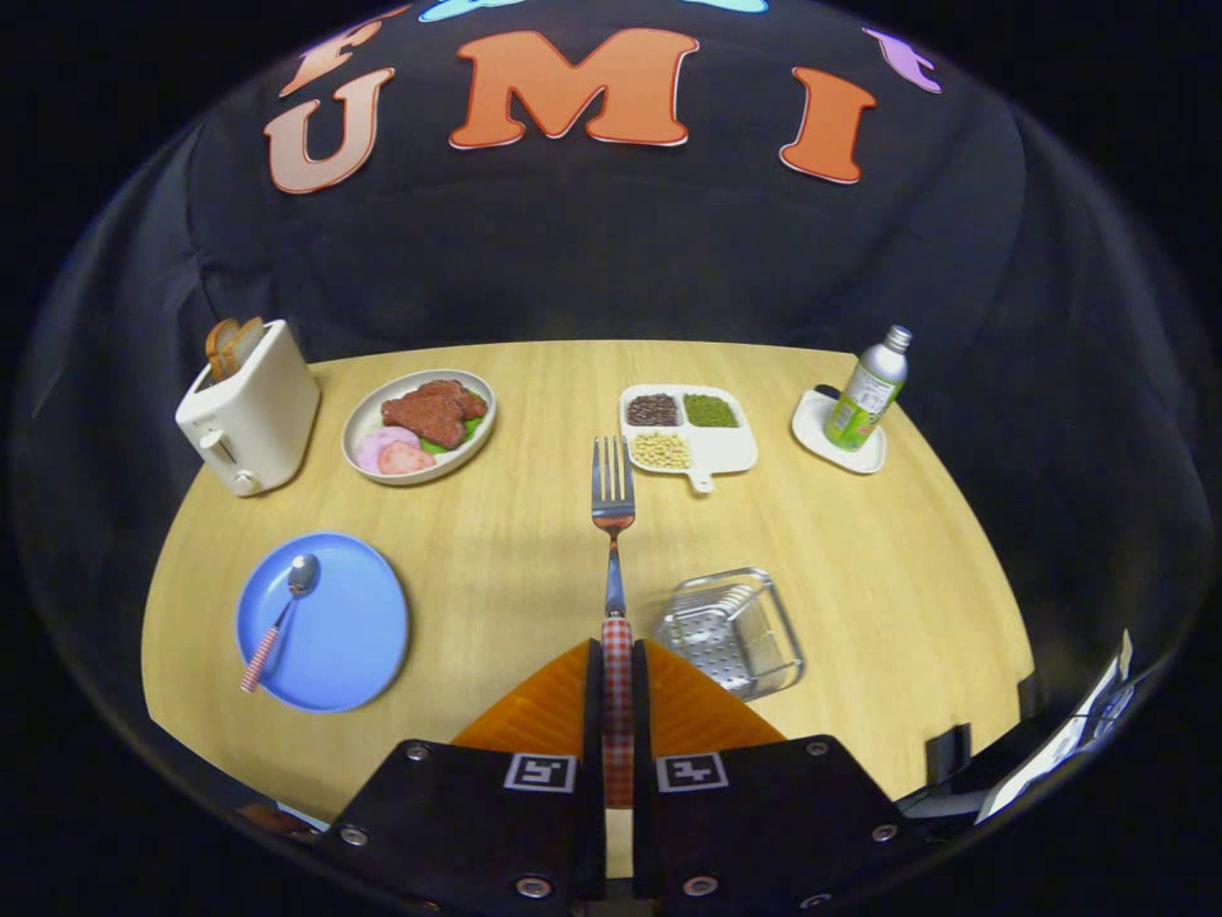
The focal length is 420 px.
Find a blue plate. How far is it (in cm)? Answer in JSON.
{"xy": [351, 636], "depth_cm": 27.9}
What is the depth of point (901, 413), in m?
0.534
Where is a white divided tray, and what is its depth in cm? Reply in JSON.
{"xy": [728, 448], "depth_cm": 44.6}
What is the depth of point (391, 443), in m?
0.421
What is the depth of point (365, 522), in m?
0.369
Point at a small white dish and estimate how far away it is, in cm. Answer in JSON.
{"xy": [817, 428], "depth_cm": 48.8}
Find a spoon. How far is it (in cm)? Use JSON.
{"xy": [281, 618], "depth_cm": 27.5}
